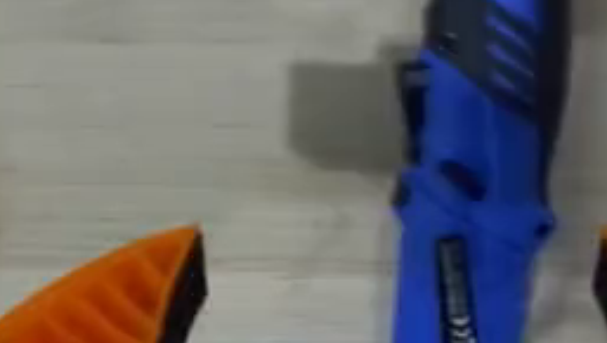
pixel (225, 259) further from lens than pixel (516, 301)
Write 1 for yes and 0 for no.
1
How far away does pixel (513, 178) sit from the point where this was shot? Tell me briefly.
Roughly 27.6 cm.
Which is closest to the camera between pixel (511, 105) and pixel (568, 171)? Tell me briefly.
Looks like pixel (511, 105).
